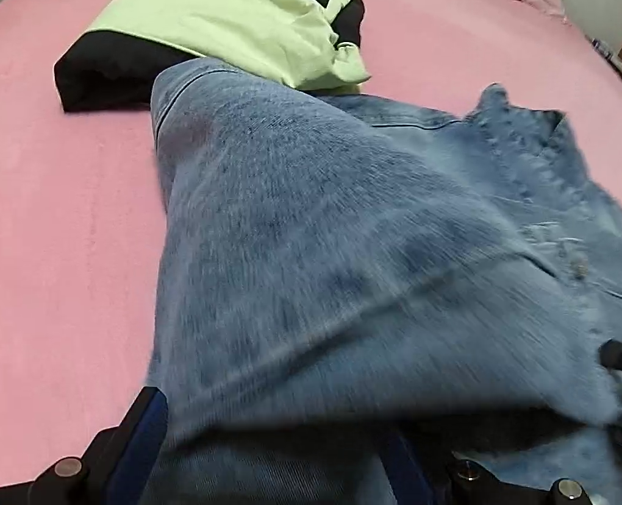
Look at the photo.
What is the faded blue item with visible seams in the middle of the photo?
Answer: It is a piece of denim clothing.
Tell me if the folded green-and-black garment at [229, 24] is beyond 10 cm from the camera.
Answer: yes
Estimate the extra distance from the camera to the spot at [132, 157] compared with the spot at [144, 326]. Use a full sentence.
Answer: The spot at [132, 157] is farther from the camera than the spot at [144, 326] by 6.4 cm.
How far from the spot at [97, 406] is the spot at [557, 115]? Use a full sentence.
Answer: Going straight from the spot at [557, 115] to the spot at [97, 406] covers 48.8 cm.
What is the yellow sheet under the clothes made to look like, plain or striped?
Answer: The sheet is pink, not yellow, and plain.
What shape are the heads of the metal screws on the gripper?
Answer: Round
Depth comparison between the spot at [114, 131] and the spot at [42, 418]: which is farther? Use a full sentence.
Answer: Between the spot at [114, 131] and the spot at [42, 418], the more distant from the lens is the spot at [114, 131].
